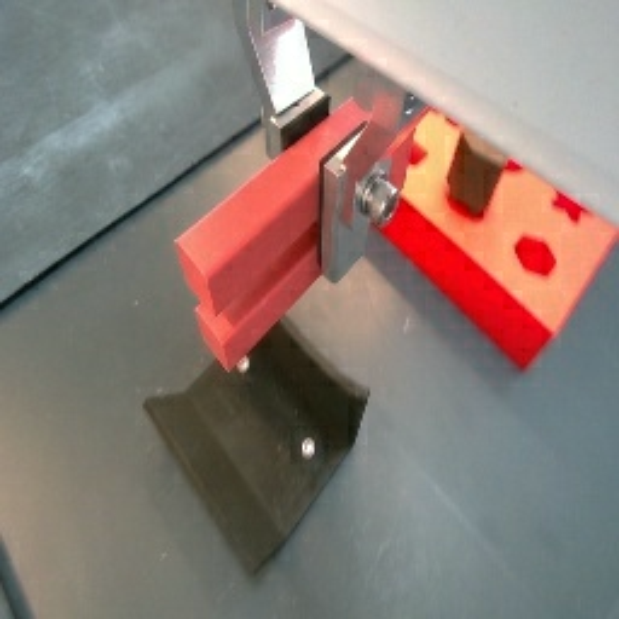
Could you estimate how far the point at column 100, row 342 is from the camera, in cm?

33.4 centimeters

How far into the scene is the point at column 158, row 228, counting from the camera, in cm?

39.2 centimeters

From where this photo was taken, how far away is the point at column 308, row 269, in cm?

14.4 centimeters

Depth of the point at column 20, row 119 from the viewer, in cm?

34.6 centimeters

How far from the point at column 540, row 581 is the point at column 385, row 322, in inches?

7.2 inches

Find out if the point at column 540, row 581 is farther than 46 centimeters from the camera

no

